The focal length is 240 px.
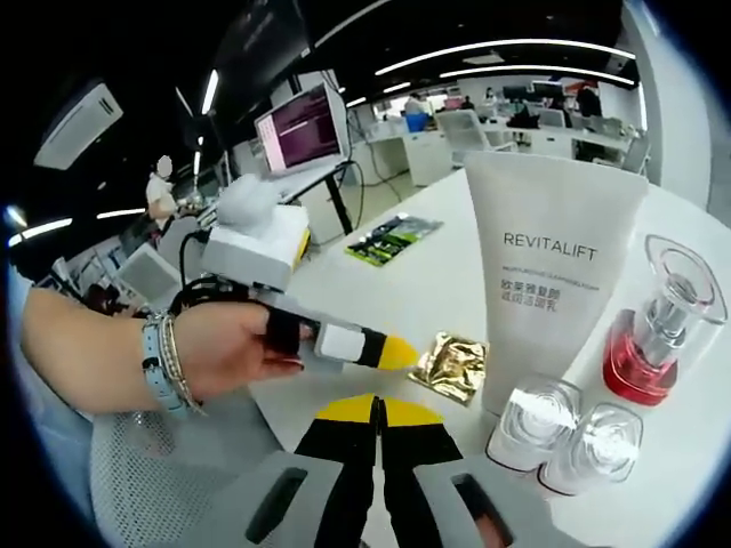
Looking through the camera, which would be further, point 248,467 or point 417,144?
point 417,144

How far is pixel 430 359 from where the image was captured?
0.224m

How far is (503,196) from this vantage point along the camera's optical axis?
0.064 meters

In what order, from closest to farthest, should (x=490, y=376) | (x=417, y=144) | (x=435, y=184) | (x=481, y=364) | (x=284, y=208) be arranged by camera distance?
1. (x=490, y=376)
2. (x=284, y=208)
3. (x=481, y=364)
4. (x=435, y=184)
5. (x=417, y=144)

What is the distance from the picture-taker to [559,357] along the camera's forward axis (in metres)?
0.076

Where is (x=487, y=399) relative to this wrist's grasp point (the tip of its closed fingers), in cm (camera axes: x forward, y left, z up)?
(0.6, -5.8, -1.8)

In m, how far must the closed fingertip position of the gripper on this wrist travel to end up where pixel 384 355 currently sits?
0.046

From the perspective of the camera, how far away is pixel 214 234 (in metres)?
0.125

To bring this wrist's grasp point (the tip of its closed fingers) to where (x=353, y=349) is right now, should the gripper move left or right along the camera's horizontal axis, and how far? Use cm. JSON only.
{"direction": "left", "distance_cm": 2.9}

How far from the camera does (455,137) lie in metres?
1.673

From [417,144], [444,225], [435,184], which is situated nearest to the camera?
[444,225]

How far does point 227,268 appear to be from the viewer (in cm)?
12.5

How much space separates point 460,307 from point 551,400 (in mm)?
206

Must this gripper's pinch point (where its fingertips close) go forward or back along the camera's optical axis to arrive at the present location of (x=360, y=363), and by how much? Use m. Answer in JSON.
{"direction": "forward", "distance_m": 0.035}

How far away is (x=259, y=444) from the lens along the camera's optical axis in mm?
185

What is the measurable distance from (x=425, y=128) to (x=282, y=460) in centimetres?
302.5

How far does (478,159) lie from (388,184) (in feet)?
11.648

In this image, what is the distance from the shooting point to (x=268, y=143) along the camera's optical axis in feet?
2.149

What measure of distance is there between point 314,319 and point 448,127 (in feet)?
6.829

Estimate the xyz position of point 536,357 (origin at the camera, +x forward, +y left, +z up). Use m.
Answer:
(0.083, -0.066, -0.030)

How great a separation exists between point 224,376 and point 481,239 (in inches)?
6.93

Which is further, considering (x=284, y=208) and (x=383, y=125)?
(x=383, y=125)

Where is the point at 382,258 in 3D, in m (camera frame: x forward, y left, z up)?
(0.391, -0.003, 0.044)

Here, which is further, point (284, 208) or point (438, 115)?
point (438, 115)

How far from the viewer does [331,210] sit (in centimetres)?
191.7

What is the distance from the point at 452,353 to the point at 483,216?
176mm

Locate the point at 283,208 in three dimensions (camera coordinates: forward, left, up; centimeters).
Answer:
(15.2, 6.7, 5.4)
